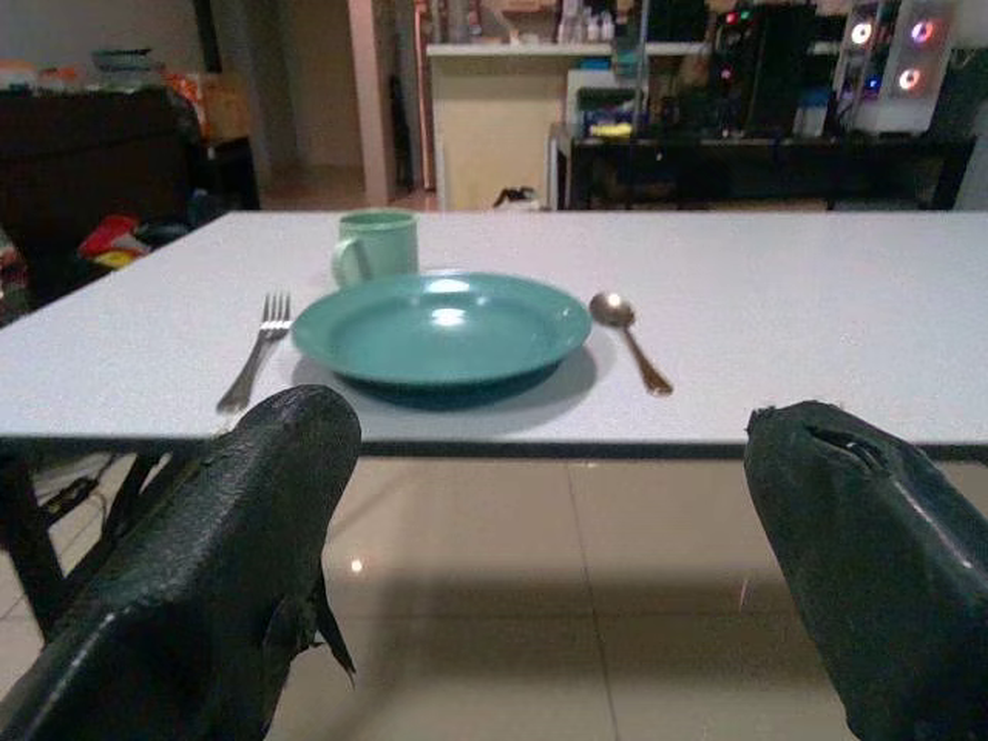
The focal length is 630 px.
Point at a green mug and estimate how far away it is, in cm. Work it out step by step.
Location: (378, 243)
Edge pixels: (334, 248), (416, 245)
Apparent span = sqrt((416 - 334)^2 + (248 - 245)^2) = 82 px
Physical span ≈ 7.5 cm
Distance = focal length * physical span / apparent span = 630 * 7.5 / 82 = 57.6 cm
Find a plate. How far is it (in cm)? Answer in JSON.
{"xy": [440, 328], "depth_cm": 51.6}
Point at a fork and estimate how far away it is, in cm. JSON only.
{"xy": [275, 320], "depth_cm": 57.2}
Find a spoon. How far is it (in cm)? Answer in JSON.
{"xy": [612, 309], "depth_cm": 54.1}
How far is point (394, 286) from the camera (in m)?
0.539
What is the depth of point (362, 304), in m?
0.514
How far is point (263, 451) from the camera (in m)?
0.076
